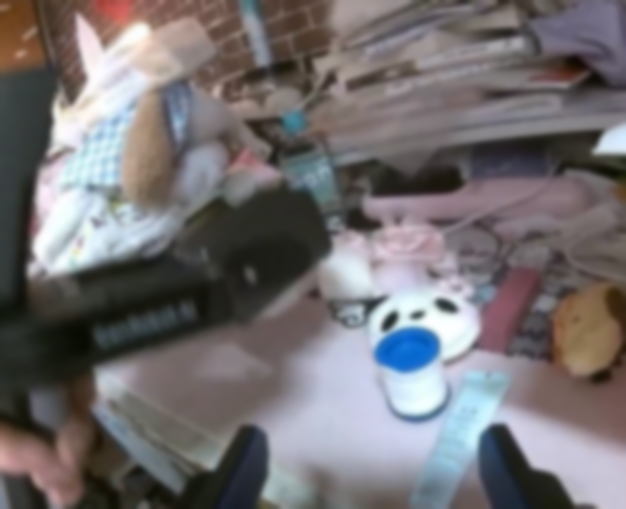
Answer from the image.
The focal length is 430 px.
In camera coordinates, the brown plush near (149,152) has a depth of 345mm.
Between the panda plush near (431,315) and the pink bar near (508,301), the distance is 48mm.
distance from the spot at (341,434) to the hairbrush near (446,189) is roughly 228mm
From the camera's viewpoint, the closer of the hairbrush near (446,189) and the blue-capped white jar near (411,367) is the blue-capped white jar.
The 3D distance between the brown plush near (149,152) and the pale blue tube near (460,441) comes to 323mm.
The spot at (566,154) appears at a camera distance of 351mm.
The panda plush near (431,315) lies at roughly 205mm from the camera.
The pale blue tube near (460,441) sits 158mm from the camera.
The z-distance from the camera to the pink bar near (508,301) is 213mm.
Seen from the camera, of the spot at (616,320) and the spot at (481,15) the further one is the spot at (481,15).
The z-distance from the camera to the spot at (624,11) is 265mm.
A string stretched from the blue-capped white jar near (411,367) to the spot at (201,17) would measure 1044mm.
